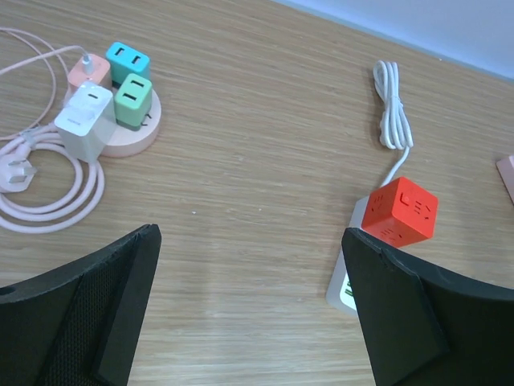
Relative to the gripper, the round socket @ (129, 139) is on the left.
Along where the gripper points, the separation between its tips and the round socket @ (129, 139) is 183 millimeters.
